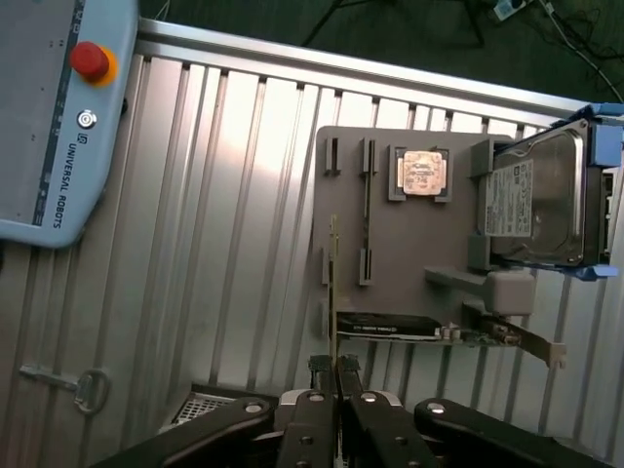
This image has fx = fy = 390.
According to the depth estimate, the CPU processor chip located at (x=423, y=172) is 38.5 centimeters from the camera.
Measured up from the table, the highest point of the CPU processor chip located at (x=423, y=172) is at 2.1 centimeters.
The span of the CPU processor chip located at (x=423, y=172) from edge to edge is 4.3 centimeters.
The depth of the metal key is 38.7 centimeters.
